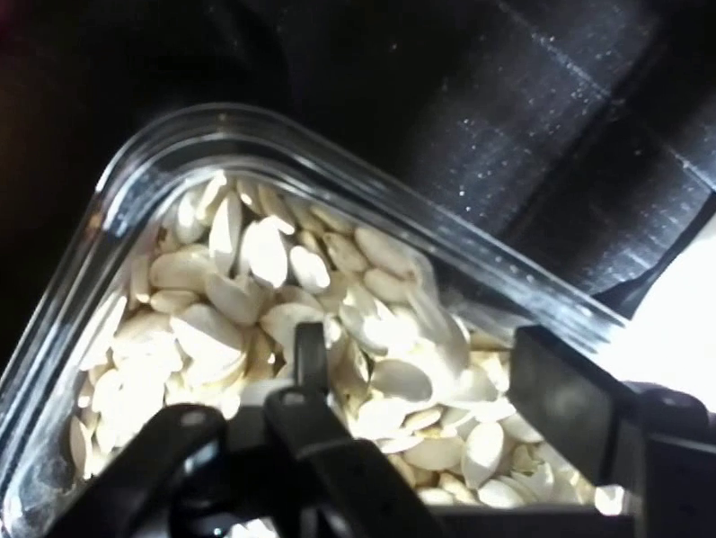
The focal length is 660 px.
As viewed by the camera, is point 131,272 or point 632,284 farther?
point 632,284

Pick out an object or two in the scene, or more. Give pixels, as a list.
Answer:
- clear container (41,352)

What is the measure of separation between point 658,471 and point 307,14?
15.3 centimetres

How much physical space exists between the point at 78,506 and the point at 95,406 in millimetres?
107

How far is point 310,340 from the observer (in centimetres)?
15.2

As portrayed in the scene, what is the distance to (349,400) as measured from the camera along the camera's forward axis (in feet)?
0.628

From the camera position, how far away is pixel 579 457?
0.444 ft

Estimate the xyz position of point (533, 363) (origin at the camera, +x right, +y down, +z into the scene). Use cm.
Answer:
(4.1, 2.2, 15.9)

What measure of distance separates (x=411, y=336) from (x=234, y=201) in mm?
65

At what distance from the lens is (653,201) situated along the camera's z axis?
236mm

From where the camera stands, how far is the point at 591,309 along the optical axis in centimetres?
24.4

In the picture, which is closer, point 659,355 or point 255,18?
point 255,18

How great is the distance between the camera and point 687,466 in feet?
0.327

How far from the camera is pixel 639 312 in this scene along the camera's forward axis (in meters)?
0.248

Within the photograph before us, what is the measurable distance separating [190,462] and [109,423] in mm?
100

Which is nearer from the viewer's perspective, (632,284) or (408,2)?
(408,2)

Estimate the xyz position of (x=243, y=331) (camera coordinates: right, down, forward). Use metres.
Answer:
(-0.033, 0.018, 0.185)

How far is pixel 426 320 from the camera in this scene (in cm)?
19.8
